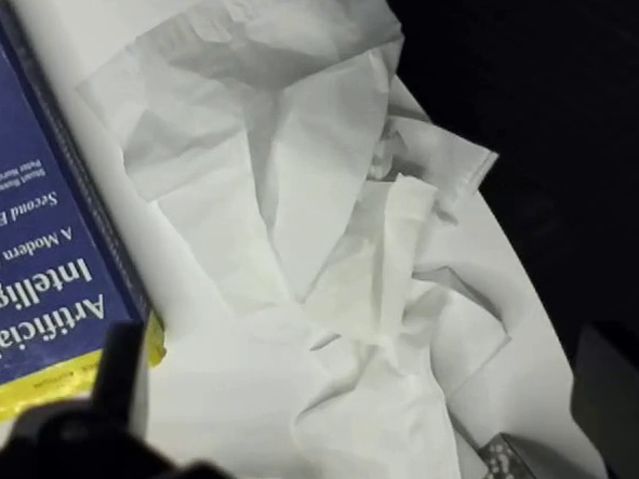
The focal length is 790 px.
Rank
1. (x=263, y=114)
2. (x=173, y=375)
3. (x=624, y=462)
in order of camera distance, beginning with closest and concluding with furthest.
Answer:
1. (x=624, y=462)
2. (x=263, y=114)
3. (x=173, y=375)

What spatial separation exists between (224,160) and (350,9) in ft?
0.388

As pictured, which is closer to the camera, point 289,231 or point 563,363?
point 289,231

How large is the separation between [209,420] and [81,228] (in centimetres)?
18.8

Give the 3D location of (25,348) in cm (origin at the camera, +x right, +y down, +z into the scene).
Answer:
(-18.5, 6.9, 48.0)

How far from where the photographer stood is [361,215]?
1.693ft

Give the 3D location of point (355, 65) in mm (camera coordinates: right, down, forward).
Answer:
(20, -101, 473)

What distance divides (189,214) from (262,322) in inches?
3.75

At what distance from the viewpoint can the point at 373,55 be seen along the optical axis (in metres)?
0.477

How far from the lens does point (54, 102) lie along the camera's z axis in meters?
0.469

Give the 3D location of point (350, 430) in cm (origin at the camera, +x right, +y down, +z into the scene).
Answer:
(2.2, 14.0, 58.5)

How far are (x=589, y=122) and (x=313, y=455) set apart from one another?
1022mm

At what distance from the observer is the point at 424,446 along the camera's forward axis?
571mm

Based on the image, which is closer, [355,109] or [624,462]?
[624,462]

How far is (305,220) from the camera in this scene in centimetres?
47.6

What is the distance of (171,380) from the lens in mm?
556

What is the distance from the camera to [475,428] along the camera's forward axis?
614 millimetres

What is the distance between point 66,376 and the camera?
1.614 ft

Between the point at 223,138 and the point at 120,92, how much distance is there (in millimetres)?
71

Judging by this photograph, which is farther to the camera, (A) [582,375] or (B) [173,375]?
(B) [173,375]

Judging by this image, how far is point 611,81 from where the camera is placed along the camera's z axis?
4.638 ft

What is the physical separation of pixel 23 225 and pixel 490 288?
0.326m

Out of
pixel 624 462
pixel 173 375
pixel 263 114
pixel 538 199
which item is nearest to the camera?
pixel 624 462
